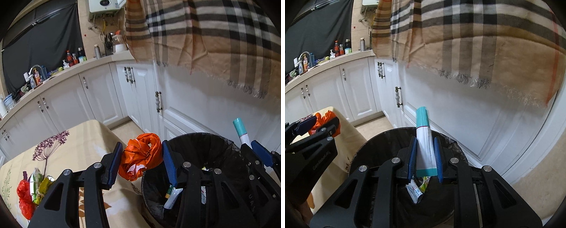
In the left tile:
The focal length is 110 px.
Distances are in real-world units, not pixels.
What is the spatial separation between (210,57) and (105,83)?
0.939 meters

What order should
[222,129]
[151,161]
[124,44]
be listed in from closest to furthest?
[151,161]
[222,129]
[124,44]

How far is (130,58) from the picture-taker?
58.0cm

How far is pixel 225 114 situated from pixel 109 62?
96.5 cm

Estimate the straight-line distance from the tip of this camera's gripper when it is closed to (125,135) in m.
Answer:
1.042

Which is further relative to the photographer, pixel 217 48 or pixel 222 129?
pixel 222 129

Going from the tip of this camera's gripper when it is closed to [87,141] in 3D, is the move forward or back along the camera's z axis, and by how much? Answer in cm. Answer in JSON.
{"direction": "forward", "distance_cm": 9.3}

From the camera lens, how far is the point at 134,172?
93 mm

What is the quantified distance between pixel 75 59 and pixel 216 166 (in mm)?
1744

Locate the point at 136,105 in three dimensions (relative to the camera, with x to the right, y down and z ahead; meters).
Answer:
(-0.048, -0.103, 0.890)

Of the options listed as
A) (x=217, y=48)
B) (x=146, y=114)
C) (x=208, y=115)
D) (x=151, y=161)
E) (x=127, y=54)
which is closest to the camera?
(x=151, y=161)

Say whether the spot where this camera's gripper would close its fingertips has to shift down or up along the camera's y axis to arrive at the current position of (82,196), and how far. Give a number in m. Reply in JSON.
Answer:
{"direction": "down", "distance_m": 0.090}

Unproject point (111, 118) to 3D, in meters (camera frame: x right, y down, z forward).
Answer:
(-0.342, 0.004, 1.173)

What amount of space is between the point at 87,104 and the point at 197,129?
95.2cm

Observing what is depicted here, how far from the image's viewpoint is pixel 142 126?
3.282ft

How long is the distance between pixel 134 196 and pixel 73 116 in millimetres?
1024

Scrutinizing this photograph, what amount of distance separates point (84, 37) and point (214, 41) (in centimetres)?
155.7

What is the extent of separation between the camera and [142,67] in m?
0.570

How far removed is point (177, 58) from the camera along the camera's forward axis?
26.6 centimetres

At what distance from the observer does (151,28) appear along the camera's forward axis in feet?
0.935

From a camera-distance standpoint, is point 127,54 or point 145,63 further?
point 127,54

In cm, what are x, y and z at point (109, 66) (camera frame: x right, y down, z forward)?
(-30.2, -47.7, 89.4)

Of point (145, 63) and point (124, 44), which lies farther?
point (124, 44)

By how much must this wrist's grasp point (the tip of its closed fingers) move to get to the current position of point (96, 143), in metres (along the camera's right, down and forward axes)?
(-0.098, 0.021, 0.085)

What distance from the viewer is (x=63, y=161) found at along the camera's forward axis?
7.04 inches

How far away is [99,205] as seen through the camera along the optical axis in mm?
39

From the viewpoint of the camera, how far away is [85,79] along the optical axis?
0.832 m
